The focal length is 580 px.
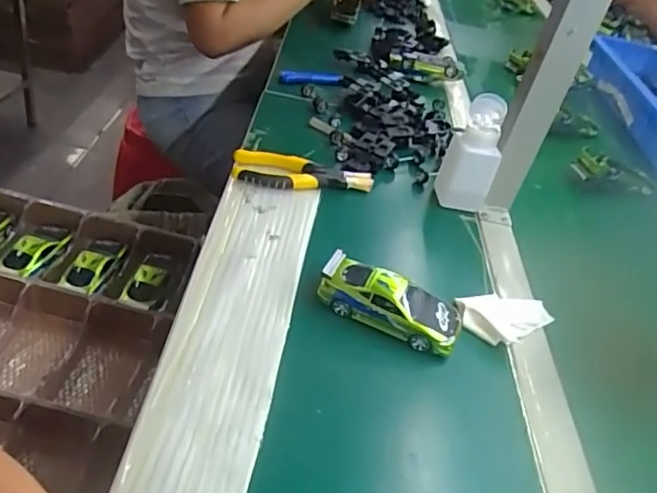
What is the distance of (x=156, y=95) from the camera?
1.19 m

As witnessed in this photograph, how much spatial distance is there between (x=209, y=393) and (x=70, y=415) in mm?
210

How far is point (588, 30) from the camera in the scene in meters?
0.61

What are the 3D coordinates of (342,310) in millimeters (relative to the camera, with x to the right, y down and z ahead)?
(13, 58, 534)

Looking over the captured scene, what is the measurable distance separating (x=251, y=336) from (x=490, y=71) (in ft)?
3.21

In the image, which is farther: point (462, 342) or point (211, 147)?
point (211, 147)

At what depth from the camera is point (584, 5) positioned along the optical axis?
59.1cm

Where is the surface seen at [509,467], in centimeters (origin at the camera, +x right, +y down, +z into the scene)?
(13.6, 16.6, 45.0)

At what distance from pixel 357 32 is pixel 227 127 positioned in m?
0.33

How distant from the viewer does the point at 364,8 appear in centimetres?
131.7

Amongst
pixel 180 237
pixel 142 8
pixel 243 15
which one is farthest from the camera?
pixel 142 8

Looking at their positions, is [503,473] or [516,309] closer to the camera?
[503,473]

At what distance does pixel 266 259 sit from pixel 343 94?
0.42 m

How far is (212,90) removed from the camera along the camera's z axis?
1167 millimetres

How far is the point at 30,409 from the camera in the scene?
558 mm

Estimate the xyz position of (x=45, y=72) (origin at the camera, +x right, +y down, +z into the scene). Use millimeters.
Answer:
(-1119, -688, 2248)

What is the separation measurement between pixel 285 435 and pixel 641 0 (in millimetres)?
1390

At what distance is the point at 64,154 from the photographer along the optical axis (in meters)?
2.01

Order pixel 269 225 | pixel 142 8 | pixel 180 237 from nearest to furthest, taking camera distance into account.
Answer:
pixel 269 225
pixel 180 237
pixel 142 8

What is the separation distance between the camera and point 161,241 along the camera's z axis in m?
0.79

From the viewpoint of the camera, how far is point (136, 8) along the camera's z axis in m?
1.12

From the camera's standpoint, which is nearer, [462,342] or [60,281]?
[462,342]

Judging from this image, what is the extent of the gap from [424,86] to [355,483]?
2.373 ft
